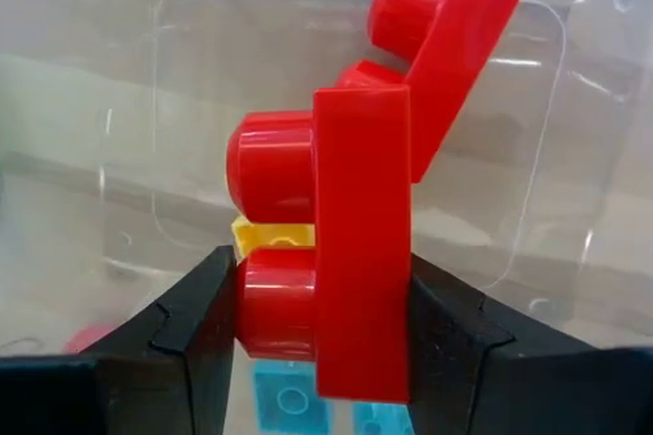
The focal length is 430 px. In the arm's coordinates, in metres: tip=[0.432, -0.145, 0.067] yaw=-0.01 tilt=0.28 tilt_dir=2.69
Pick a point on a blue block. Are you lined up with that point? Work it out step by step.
Blue block: pixel (293, 413)
Going straight down, the gripper lands at: (317, 271)
Gap right in the image ~ -0.016 m
Gap up in the image ~ -0.089 m
Image right, in the arm's axes = (cos(yaw), sin(yaw)) = (cos(-0.01), sin(-0.01)) = (1.000, -0.010)
Image up, in the arm's axes = (-sin(yaw), cos(yaw)) = (0.010, 1.000)
Move = gap right * image right + gap up * image up = -0.016 * (1.000, -0.010) + (-0.089) * (0.010, 1.000) = (-0.017, -0.089) m
Goal = tip + move = (0.432, -0.145) + (-0.017, -0.089) = (0.415, -0.234) m
Distance to move = sqrt((-0.017)**2 + (-0.089)**2) = 0.091 m
Lined up (within 0.02 m)? 0.091 >= 0.02, so no
